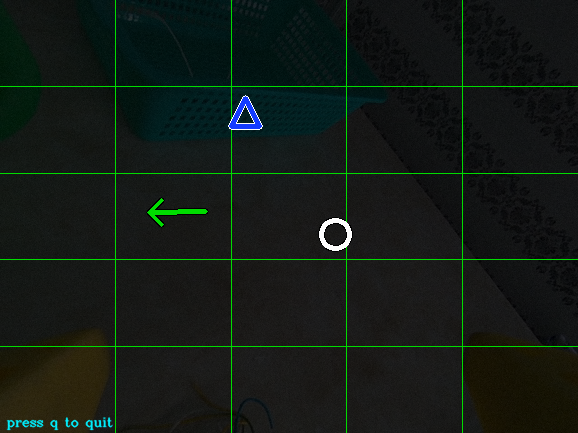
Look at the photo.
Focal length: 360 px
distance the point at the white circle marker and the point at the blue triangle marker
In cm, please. I get 17 cm.
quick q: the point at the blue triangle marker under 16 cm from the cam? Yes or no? No.
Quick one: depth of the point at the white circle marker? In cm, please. Roughly 43 cm from the viewpoint.
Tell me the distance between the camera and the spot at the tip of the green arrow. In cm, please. It's 31 cm away.
